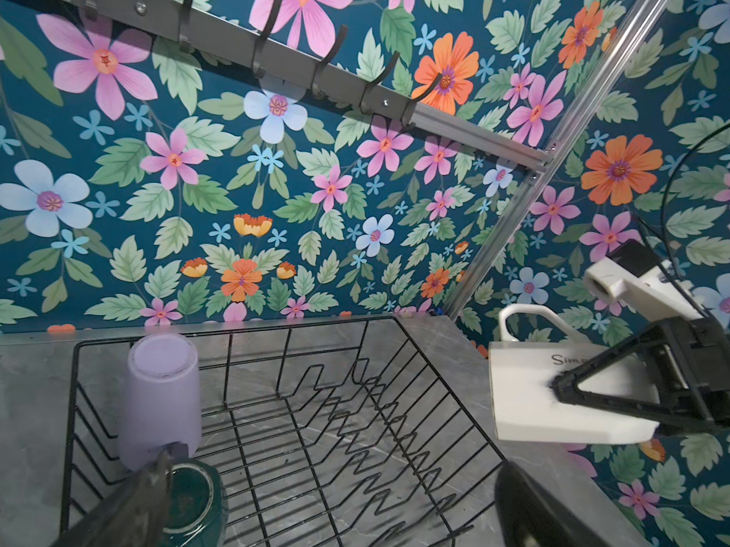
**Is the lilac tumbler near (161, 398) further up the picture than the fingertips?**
yes

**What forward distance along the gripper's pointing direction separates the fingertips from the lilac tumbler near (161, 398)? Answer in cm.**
17.4 centimetres

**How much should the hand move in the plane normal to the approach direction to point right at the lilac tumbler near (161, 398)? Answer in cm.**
left by 15.5 centimetres and down by 13.2 centimetres

